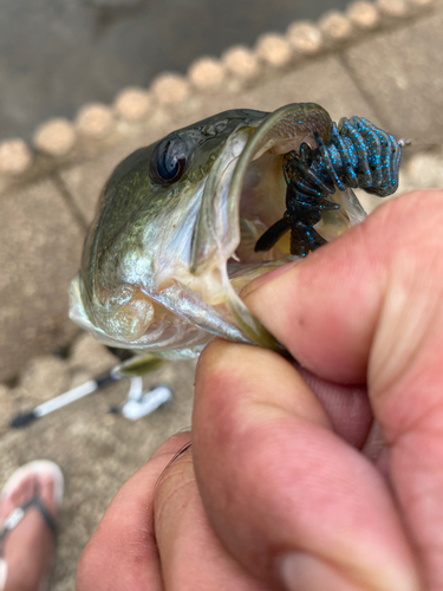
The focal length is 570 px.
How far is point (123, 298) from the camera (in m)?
0.193
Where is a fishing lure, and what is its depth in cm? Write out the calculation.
Location: (329, 173)
Edges: (255, 251), (385, 131)
Size in the image = √((385 − 255)² + (251 − 131)²) = 177 px
True size ≈ 5.0 cm
Depth = focal length × true size ÷ size in the image = 570 × 5.0 ÷ 177 = 16.1 cm
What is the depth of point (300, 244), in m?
0.174
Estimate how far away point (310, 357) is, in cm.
14.4
